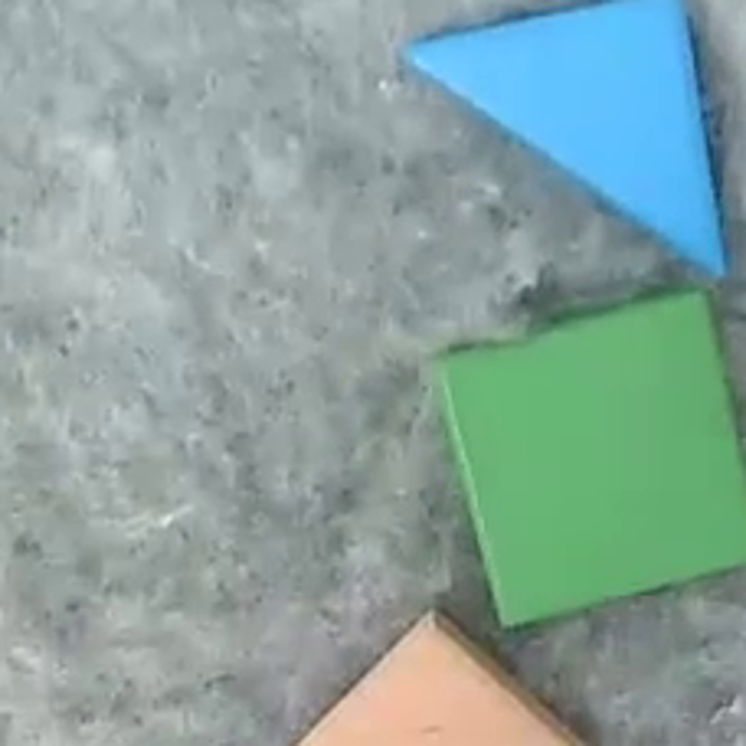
Reading the picture as a north-up map, is the green square seen at (597, 456) further south than the blue triangle seen at (597, 99)?
A. yes
B. no
A
To separate the blue triangle seen at (597, 99) from the tan triangle seen at (443, 728) by inserting the gripper between them, on which side of the tan triangle seen at (443, 728) does it enter in the image, right or left?
A. left
B. right
B
If the green square seen at (597, 456) were moved halfway toward the tan triangle seen at (443, 728), would it then be right of the tan triangle seen at (443, 728) in the camera's view?
A. no
B. yes
B
Could the gripper sweep through the whole right half of the photo and hit the green square seen at (597, 456)?
A. no
B. yes
B
